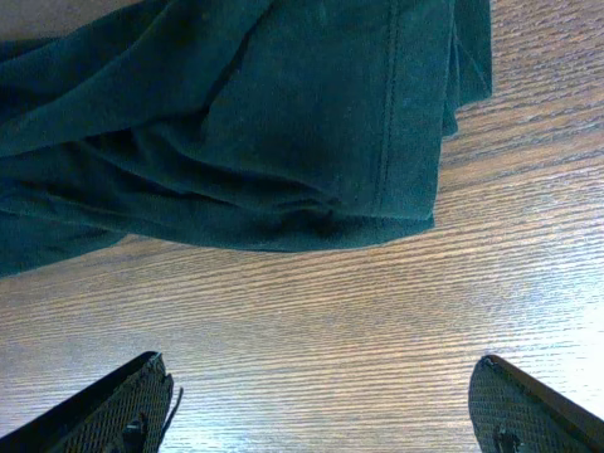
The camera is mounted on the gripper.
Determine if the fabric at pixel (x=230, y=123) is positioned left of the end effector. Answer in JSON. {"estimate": true}
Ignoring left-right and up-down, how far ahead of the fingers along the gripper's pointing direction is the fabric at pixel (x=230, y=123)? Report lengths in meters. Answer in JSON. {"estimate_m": 0.113}
